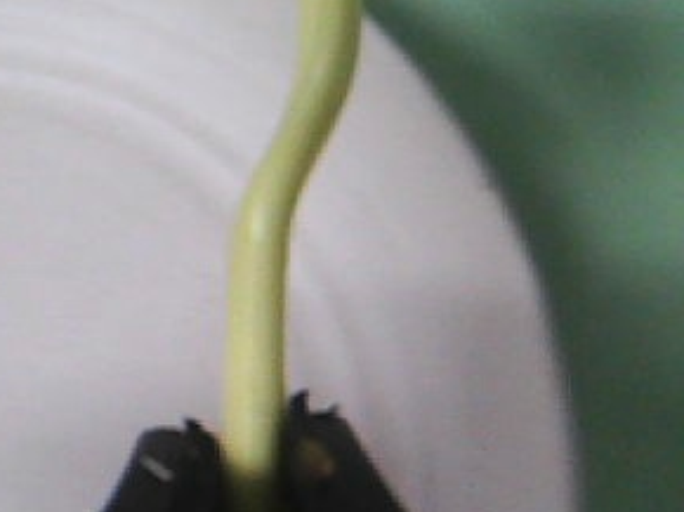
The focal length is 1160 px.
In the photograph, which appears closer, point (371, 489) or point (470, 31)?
point (371, 489)

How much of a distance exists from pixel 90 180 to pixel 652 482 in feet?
0.35

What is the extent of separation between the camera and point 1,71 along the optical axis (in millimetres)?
208

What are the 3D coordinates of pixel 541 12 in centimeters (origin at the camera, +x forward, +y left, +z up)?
(20.9, -3.5, 4.3)

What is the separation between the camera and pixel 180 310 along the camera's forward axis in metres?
0.20

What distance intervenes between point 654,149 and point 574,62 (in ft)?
0.07

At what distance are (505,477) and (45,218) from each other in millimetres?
91

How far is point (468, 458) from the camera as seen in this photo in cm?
19.0

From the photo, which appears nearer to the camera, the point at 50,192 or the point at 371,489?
the point at 371,489

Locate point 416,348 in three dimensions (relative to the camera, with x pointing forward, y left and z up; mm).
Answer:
(197, -12, -15)

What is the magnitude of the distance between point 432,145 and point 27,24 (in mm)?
80

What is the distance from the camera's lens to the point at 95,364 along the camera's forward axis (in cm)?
20.2

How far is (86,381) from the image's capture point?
0.663 feet

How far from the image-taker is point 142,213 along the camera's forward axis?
0.20m

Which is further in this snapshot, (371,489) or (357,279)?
(357,279)

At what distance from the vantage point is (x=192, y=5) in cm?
19.7

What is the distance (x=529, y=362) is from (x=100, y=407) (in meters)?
0.07

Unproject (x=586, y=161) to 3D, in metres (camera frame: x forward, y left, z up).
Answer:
(0.205, -0.042, 0.016)

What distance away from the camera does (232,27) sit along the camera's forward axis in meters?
0.20

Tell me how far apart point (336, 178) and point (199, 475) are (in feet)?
0.34

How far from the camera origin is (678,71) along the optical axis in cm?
20.7
